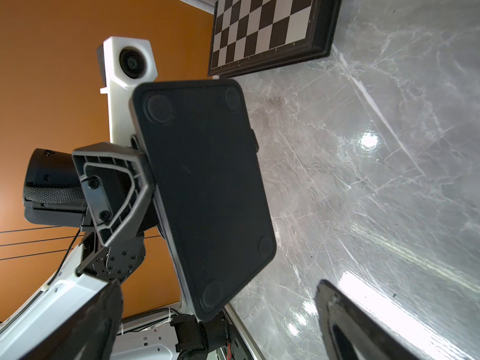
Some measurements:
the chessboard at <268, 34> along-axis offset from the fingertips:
13.0 in
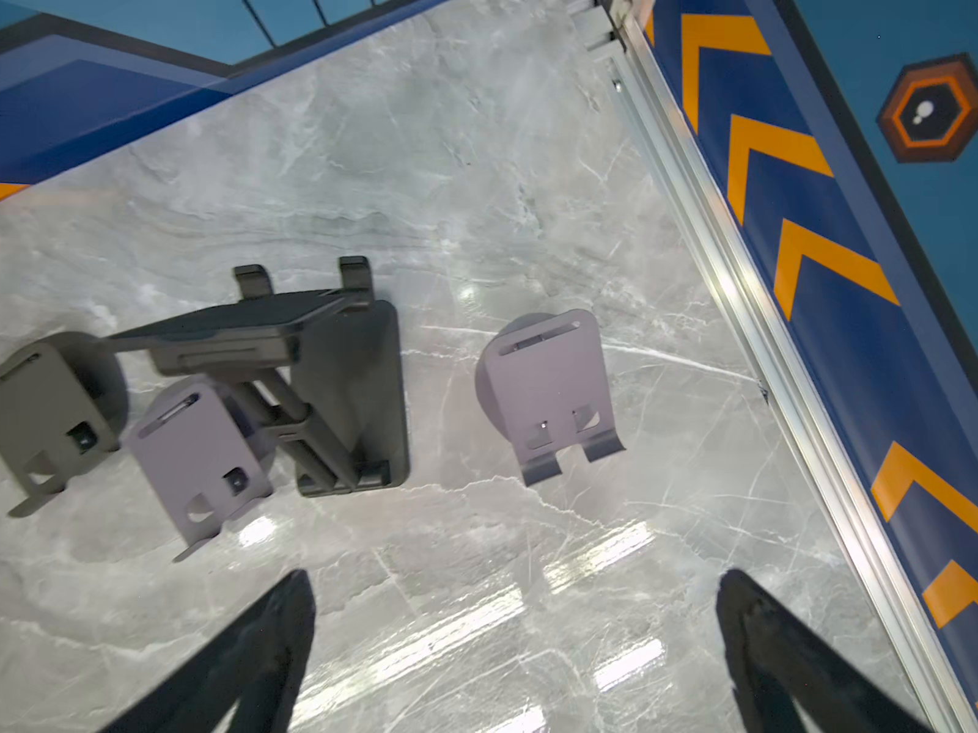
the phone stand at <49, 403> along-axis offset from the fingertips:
5.9 in
